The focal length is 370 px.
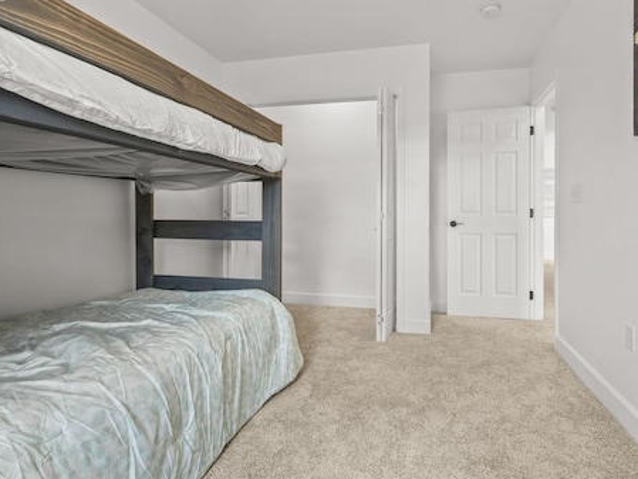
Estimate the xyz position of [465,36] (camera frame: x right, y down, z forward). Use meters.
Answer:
(1.14, -1.58, 2.69)

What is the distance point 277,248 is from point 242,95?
6.55 feet

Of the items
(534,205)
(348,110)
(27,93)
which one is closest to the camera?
(27,93)

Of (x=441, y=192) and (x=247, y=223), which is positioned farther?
(x=441, y=192)

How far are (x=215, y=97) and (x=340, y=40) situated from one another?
182 cm

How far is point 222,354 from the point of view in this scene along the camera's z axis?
1515 mm

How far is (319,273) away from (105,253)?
6.97 feet

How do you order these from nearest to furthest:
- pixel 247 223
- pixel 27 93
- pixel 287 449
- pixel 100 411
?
pixel 27 93 → pixel 100 411 → pixel 287 449 → pixel 247 223

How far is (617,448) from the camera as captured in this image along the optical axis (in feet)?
4.65

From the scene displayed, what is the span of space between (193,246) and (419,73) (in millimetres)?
2414

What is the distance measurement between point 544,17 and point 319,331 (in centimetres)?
287

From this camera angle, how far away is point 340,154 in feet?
12.9

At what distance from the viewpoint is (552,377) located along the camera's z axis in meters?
2.07

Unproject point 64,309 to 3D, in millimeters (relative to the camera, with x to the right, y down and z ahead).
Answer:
(-1221, 332, 1945)

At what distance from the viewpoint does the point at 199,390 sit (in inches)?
54.4

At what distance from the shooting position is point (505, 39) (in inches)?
106

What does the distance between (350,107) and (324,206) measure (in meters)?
1.10

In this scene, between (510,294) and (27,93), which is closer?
(27,93)

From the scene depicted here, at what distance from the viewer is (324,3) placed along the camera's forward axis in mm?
2389

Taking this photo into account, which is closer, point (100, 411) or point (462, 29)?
point (100, 411)

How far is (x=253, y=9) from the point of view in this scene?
8.25 ft

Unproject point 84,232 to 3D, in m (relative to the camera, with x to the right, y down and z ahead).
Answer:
(-1.34, -0.05, 2.29)

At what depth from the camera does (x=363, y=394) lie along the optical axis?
6.43ft
